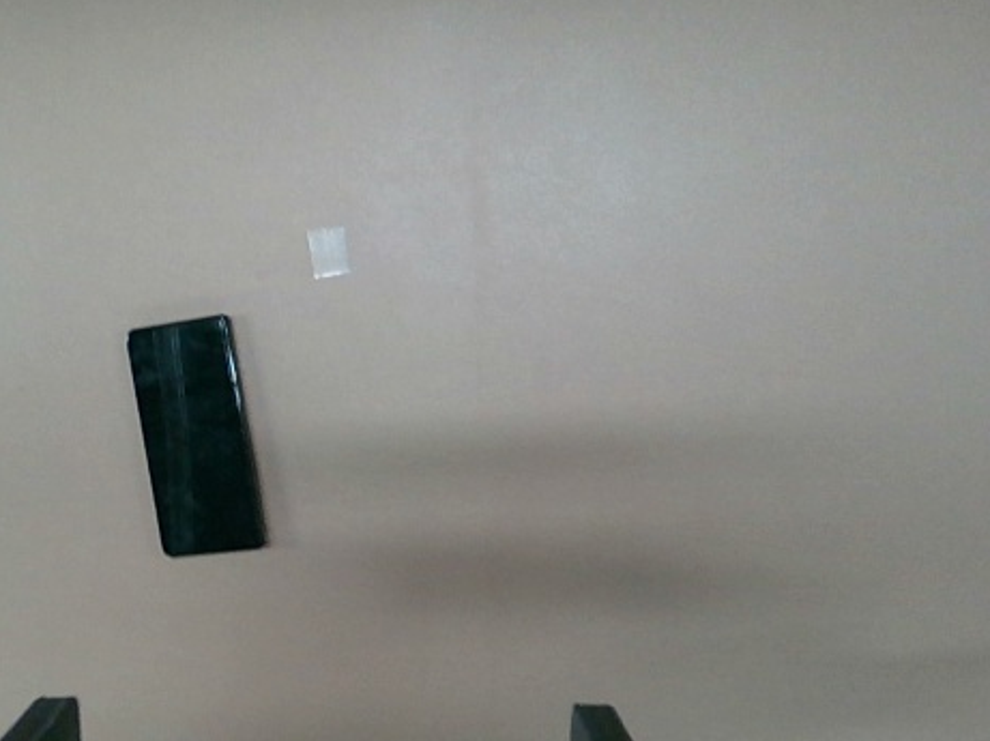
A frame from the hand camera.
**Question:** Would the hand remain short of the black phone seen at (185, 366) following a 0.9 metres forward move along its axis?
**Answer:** nope

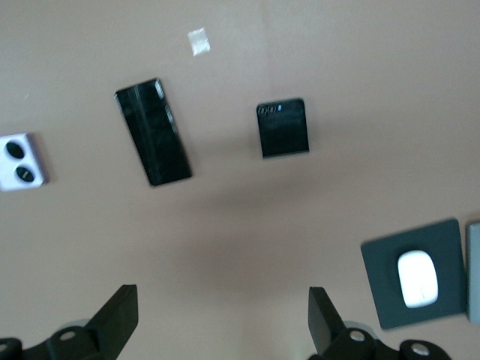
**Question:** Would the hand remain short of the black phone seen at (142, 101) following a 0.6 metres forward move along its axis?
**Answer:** nope

